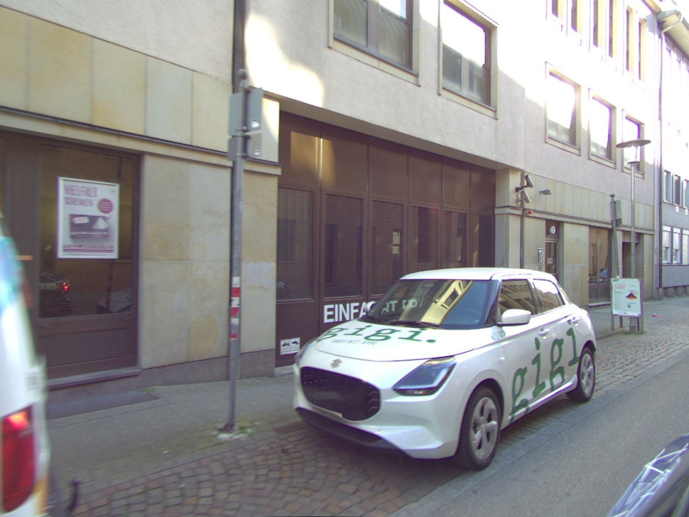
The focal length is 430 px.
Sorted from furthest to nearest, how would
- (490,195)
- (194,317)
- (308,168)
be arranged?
(490,195) > (308,168) > (194,317)

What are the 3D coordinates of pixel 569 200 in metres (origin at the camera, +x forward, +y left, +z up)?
(13.56, -6.85, 1.69)

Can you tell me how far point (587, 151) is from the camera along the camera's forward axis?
14.4 meters

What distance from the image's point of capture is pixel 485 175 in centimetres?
1126

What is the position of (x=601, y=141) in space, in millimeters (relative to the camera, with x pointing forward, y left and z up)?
(15471, -8881, 3890)

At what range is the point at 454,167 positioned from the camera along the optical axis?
10.4m

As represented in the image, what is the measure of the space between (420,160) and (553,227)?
5856 millimetres

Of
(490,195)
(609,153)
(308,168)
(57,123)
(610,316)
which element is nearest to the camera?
(57,123)

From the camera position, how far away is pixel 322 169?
298 inches

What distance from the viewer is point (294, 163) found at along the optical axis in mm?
7209

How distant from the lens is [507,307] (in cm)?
485

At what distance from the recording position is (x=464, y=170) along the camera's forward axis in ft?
35.0

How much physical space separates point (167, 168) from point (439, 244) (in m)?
6.45

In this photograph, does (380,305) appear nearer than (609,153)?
Yes

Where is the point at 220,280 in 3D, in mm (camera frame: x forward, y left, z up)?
(5818, 1724, -297)

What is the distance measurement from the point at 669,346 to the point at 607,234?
9.25 metres

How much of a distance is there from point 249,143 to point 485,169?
28.2 feet

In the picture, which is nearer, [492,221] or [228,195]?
[228,195]

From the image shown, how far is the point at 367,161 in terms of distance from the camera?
833 centimetres

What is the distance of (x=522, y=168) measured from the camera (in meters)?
11.8

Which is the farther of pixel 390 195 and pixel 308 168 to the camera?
pixel 390 195

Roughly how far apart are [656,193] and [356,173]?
16.6m

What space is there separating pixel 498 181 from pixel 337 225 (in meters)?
5.80
